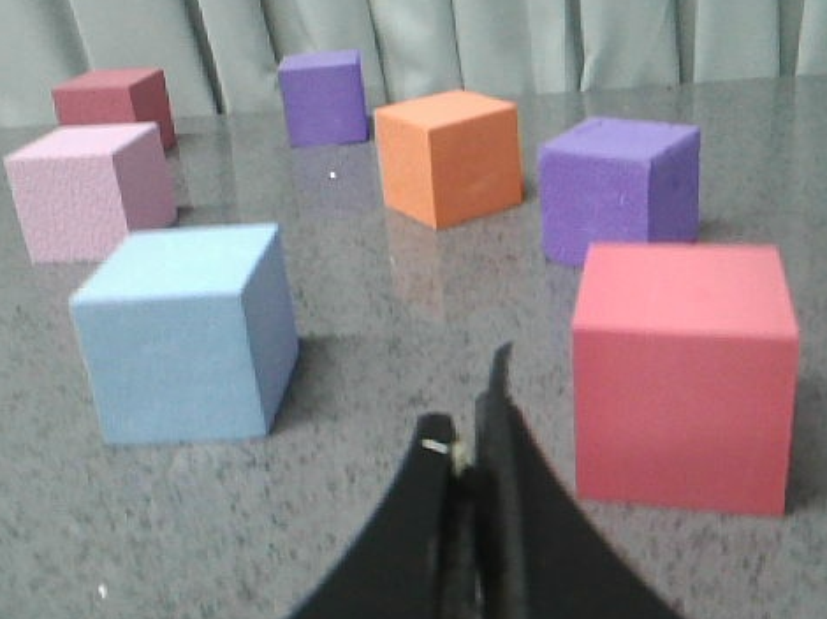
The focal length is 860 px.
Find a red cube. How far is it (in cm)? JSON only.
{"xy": [685, 329], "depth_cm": 24.0}
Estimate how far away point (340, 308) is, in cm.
40.3
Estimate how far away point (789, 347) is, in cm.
23.3
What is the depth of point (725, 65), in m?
0.756
